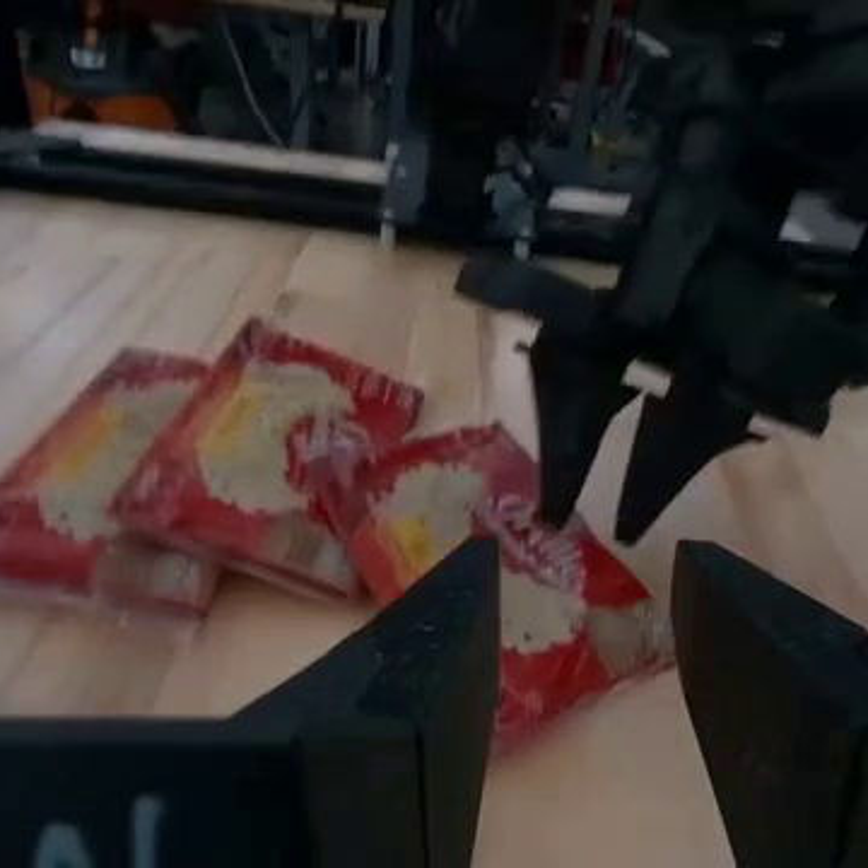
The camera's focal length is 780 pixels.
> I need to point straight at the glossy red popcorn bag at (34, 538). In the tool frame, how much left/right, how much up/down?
Shift 206 mm left and 86 mm down.
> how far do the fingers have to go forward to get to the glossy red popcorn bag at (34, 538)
Close to 179 mm.
